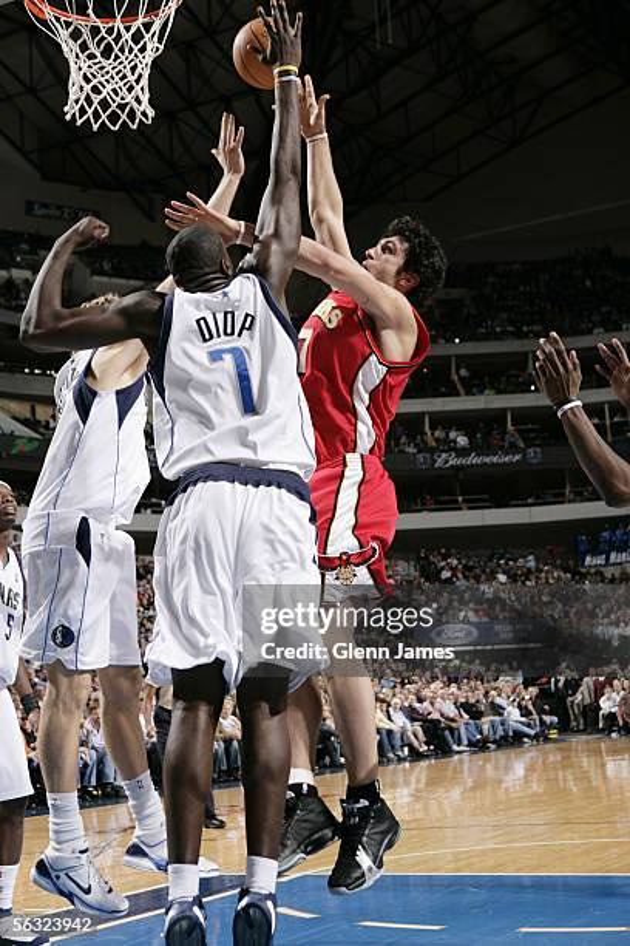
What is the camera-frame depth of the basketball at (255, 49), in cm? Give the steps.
Edges: (254, 18), (262, 90)
Actual span across the view ≈ 32.6 cm
Span in the image = √((262 - 254)² + (90 - 18)²) = 72 px
Focal length ≈ 1170 px
Distance from the camera = focal length × actual span / span in the image = 1170 × 32.6 / 72 = 529.8 cm
